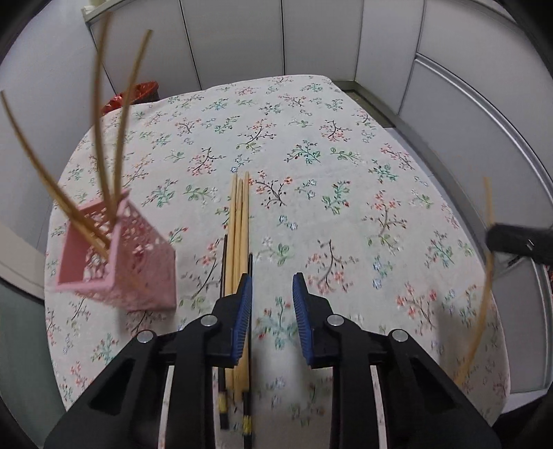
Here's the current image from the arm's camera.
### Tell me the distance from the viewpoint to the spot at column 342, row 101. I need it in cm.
about 33.7 centimeters

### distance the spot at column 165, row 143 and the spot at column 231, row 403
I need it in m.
about 0.366 meters

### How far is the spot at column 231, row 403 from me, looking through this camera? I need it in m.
about 0.136 meters

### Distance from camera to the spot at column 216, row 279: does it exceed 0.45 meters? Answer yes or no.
no

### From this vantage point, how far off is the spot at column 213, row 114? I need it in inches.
about 13.0 inches

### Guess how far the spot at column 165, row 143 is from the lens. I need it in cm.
about 30.3 centimeters

